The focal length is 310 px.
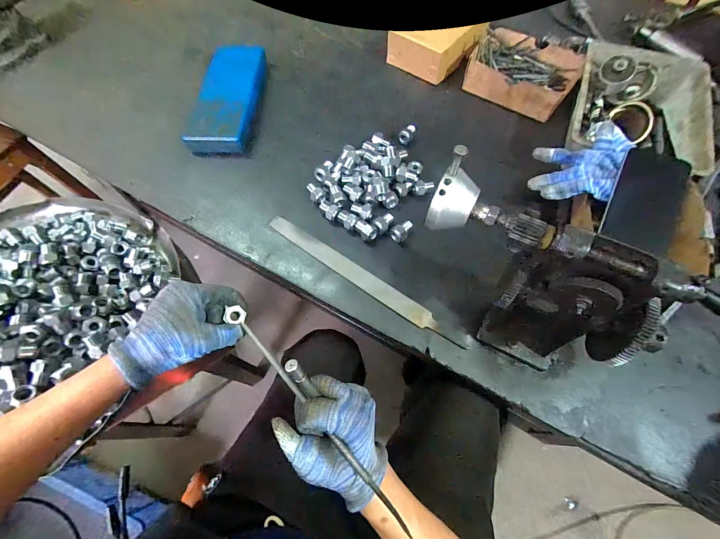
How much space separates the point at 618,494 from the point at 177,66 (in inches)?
52.53

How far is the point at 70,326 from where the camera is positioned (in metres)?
0.366

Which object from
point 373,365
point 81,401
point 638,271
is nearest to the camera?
point 638,271

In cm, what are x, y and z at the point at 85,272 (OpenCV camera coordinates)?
(-38.1, 0.4, 43.6)

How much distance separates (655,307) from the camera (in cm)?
24.6

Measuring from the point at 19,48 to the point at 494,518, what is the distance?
141.6cm

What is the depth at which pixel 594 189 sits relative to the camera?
1.324 feet

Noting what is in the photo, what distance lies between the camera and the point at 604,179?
0.409 m

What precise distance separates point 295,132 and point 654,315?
504mm

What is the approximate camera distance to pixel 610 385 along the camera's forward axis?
350 millimetres

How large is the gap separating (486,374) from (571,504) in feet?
2.537

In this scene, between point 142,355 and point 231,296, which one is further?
point 231,296

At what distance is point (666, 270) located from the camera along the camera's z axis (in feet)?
0.726

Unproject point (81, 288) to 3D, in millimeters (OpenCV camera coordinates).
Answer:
(-368, 25, 415)

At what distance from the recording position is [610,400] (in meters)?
0.346

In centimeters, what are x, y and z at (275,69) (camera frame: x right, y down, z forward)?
(-15.6, -36.9, 57.7)

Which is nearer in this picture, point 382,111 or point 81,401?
point 81,401

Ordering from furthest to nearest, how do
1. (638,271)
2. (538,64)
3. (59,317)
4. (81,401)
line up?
1. (538,64)
2. (59,317)
3. (81,401)
4. (638,271)

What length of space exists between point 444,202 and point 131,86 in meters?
0.617

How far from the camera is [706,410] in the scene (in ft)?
1.120

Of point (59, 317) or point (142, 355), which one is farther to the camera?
point (59, 317)

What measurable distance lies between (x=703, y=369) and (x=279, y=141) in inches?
24.76

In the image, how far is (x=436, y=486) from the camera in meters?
0.386
